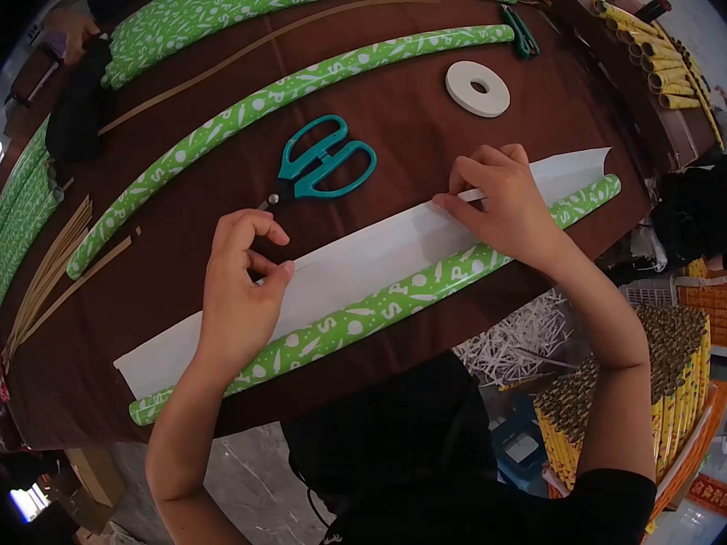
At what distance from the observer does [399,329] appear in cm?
25.0

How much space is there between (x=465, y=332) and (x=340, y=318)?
133mm

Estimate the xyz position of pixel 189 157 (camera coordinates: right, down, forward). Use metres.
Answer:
(-0.179, -0.117, 0.227)

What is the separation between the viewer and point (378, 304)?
231mm

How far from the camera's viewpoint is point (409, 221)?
257 mm

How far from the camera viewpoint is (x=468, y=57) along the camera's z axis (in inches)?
10.47

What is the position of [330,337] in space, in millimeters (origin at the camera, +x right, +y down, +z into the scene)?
(-28, 54, 228)

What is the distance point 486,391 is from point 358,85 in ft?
3.912

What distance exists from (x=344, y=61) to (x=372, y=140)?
9.6cm

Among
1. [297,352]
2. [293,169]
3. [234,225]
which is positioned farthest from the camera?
[293,169]

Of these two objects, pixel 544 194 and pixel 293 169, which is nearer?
pixel 293 169

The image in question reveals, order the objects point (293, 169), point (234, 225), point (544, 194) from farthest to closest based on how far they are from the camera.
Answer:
point (544, 194) > point (293, 169) > point (234, 225)

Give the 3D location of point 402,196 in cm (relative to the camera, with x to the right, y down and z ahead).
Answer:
(3.7, -7.4, 26.4)

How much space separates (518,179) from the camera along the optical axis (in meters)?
0.191

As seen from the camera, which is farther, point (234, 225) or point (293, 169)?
point (293, 169)

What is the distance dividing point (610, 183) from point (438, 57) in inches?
11.03

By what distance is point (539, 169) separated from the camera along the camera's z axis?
10.42 inches

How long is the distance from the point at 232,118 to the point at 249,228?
13.0cm

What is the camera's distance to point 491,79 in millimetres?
259

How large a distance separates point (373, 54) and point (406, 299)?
0.852 ft

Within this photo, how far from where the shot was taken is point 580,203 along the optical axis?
24.3 centimetres

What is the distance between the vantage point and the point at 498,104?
0.261 meters
